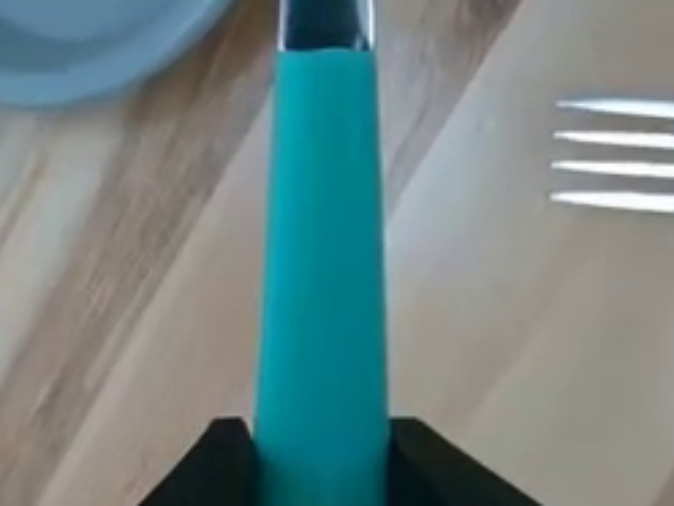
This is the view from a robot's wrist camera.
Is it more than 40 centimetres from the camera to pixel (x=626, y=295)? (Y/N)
N
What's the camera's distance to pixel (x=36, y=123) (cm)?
Roughly 25.0 centimetres
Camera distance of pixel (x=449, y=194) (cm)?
Roughly 22.3 centimetres
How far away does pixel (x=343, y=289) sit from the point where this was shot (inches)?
Roughly 3.7 inches
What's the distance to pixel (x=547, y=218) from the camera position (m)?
Roughly 0.217 metres
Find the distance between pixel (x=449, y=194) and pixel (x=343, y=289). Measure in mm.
Roughly 132 millimetres
